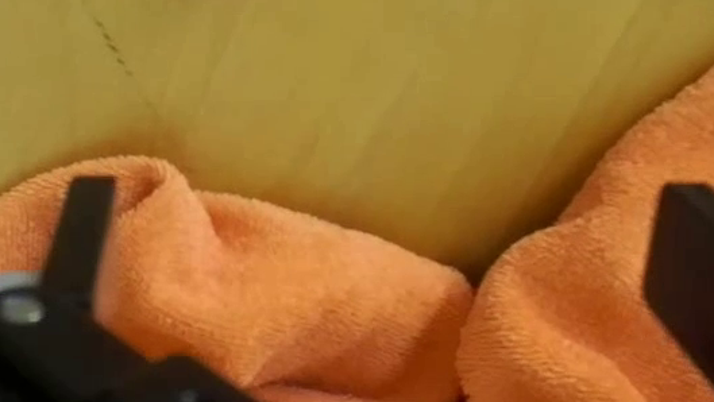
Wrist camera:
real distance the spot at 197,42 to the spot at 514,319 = 13.8 centimeters
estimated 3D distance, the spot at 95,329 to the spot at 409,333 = 24.7 centimeters
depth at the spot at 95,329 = 11.0 centimeters
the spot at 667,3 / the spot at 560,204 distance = 7.9 centimeters
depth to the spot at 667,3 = 34.7 centimeters
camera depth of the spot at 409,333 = 35.1 centimeters
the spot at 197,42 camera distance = 31.0 centimeters
